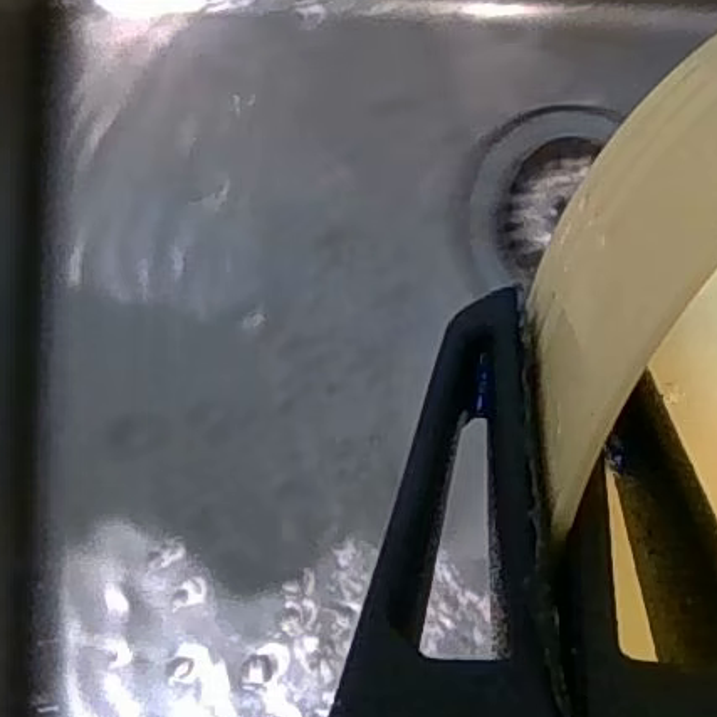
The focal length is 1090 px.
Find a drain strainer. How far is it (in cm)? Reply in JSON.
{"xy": [539, 150], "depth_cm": 47.6}
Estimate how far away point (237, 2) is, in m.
0.462
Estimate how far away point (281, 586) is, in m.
0.432
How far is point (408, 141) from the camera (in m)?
0.467
